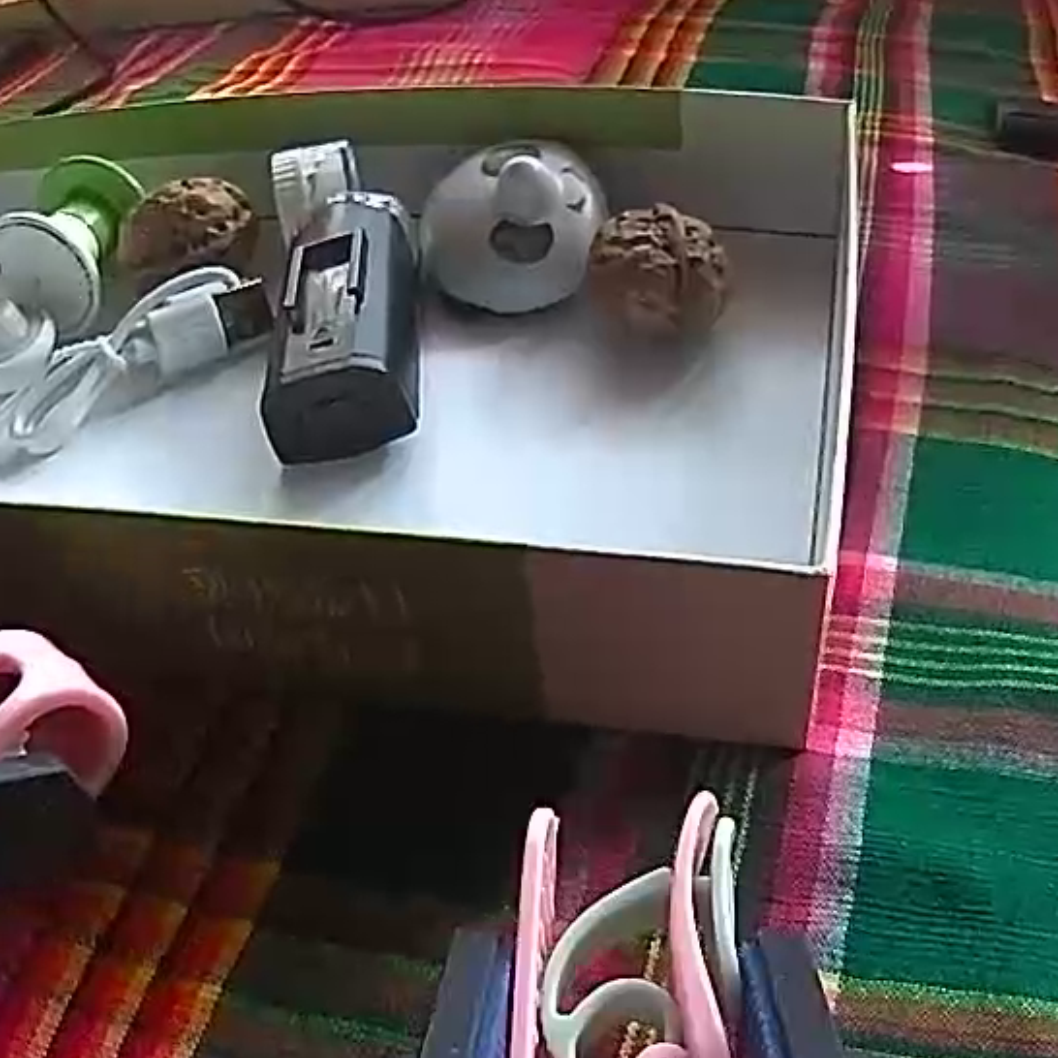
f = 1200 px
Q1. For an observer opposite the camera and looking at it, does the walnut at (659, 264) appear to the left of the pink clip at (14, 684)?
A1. yes

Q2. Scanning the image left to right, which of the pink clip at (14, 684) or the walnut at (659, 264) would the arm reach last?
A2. the walnut

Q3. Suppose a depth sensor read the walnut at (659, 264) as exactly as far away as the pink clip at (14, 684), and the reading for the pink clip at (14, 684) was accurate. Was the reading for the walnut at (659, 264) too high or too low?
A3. too low

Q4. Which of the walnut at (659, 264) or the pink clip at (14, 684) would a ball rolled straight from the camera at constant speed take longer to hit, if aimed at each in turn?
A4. the walnut

